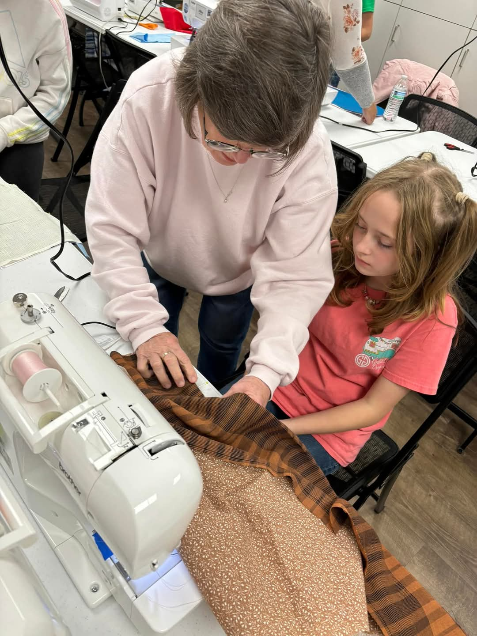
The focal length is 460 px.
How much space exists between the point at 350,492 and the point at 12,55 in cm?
174

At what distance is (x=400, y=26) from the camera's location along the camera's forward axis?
3.97 meters

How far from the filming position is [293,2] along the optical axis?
0.60m

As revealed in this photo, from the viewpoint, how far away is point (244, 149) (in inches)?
27.7

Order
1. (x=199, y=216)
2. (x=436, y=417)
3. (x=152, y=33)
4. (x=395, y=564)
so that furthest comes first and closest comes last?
(x=152, y=33) > (x=436, y=417) > (x=199, y=216) > (x=395, y=564)

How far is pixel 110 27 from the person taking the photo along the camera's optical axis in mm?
2783

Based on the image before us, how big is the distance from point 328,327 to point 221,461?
55 centimetres

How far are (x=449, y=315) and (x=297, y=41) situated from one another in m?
0.73

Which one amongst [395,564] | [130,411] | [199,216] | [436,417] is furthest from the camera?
[436,417]

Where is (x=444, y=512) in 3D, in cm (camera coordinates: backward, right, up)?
(-181, 81, -76)

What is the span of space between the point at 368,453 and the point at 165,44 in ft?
8.60

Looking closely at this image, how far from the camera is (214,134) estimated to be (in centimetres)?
70

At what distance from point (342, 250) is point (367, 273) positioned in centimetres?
11

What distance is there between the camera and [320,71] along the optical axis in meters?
0.63

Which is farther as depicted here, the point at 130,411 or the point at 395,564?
the point at 395,564

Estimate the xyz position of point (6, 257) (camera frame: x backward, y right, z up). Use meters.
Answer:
(-1.08, -0.54, 0.14)

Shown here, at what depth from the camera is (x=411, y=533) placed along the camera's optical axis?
1722mm

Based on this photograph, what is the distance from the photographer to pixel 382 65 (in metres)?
4.25

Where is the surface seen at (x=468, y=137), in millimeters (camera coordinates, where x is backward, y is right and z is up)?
(-2506, 1245, 979)

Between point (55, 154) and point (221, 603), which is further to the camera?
point (55, 154)

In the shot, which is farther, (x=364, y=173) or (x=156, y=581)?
(x=364, y=173)

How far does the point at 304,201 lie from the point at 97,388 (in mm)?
583

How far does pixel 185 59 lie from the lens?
672mm
